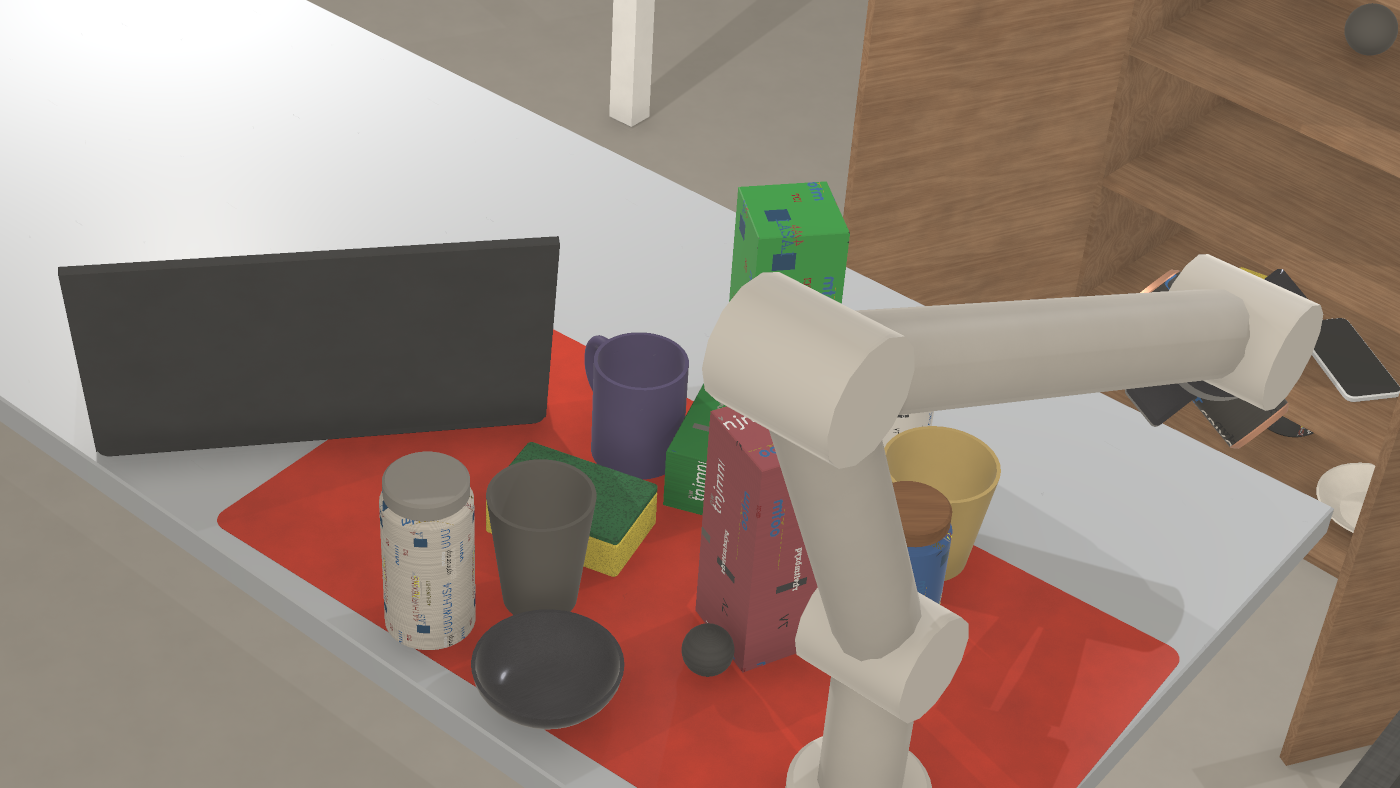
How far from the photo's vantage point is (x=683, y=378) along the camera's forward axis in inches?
64.43

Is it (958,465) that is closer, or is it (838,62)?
(958,465)

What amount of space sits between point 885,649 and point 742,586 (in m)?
0.224

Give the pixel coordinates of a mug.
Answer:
(635, 413)

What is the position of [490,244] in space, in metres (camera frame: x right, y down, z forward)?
(-0.151, -0.108, 1.535)

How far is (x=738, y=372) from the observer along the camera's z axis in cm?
105.4

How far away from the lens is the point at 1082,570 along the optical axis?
1620 millimetres

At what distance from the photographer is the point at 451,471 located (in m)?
1.456

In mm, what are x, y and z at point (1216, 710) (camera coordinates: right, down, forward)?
(580, 356, 2390)

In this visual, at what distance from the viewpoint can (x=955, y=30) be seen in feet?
7.656

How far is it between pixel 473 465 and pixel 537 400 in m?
0.073

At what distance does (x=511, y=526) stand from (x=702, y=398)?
0.250m

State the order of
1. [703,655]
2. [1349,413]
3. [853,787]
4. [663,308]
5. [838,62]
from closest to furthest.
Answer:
[853,787] < [703,655] < [663,308] < [1349,413] < [838,62]

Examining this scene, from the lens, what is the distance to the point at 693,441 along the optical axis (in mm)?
1627

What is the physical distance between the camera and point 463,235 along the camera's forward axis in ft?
6.321

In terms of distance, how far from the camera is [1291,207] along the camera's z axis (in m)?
2.537

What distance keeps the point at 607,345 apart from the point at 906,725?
458 millimetres

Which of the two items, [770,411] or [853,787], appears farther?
[853,787]

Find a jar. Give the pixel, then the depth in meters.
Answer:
(428, 550), 1.448 meters
